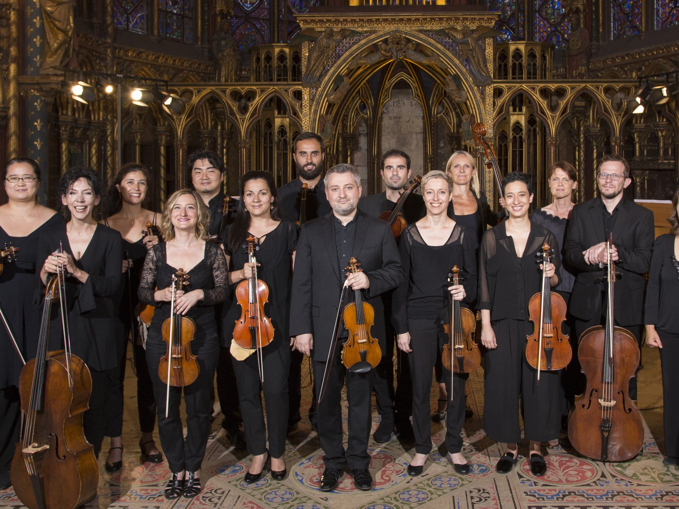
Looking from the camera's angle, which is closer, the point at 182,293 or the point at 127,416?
the point at 182,293

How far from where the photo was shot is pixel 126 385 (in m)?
5.42

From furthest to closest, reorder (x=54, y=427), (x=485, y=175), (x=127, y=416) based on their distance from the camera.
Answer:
(x=485, y=175)
(x=127, y=416)
(x=54, y=427)

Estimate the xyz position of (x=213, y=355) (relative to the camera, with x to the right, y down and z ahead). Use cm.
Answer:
(-63, 50, 343)

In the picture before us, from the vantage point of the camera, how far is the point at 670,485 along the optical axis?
344 cm

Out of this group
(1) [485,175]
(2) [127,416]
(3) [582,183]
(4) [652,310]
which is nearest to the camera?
(4) [652,310]

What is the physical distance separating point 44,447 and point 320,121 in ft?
24.2

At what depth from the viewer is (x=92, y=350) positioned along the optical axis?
339cm

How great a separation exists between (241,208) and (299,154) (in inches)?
37.8

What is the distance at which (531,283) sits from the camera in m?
3.54

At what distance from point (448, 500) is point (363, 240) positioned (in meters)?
1.33

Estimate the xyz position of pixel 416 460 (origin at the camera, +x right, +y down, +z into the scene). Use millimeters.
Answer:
(404, 1086, 3646)

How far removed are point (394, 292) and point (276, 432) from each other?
0.94 metres

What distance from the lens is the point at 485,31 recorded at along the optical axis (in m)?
9.57

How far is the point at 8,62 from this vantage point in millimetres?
8480

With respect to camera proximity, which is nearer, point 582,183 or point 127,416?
point 127,416

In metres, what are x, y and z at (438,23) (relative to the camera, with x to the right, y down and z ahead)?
(1.40, -3.28, 9.73)

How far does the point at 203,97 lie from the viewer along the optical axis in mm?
9968

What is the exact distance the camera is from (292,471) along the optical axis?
3.70 metres

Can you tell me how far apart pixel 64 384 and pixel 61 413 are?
0.41 feet

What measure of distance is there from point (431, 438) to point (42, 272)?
2232 millimetres

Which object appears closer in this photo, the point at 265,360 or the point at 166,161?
the point at 265,360

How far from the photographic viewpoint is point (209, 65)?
517 inches
